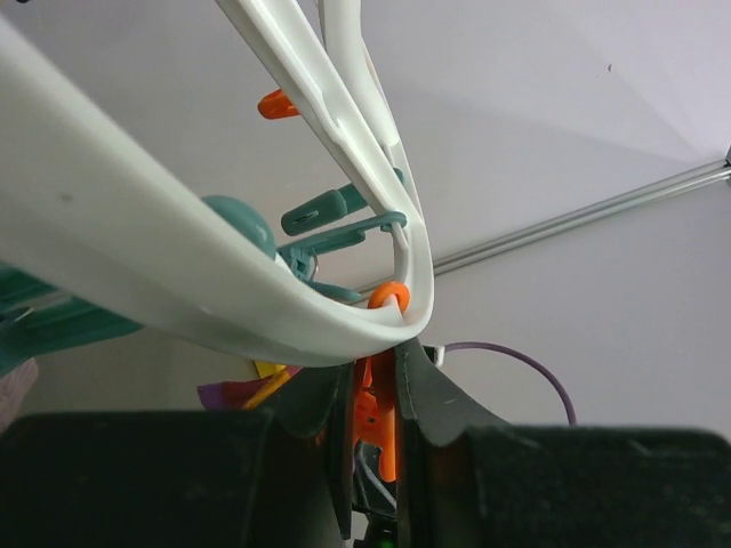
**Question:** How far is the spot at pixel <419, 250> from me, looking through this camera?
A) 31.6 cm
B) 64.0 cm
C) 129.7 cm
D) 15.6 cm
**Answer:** D)

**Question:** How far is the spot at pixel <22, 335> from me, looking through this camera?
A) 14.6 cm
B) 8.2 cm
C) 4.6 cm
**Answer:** B)

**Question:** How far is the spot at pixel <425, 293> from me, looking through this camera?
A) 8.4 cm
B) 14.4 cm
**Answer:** B)

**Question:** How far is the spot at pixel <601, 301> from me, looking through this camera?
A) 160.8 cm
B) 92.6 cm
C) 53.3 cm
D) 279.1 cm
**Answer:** B)

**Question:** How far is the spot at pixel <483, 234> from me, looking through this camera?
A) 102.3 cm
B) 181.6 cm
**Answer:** A)

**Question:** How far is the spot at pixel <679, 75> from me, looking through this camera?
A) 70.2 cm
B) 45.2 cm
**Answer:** A)

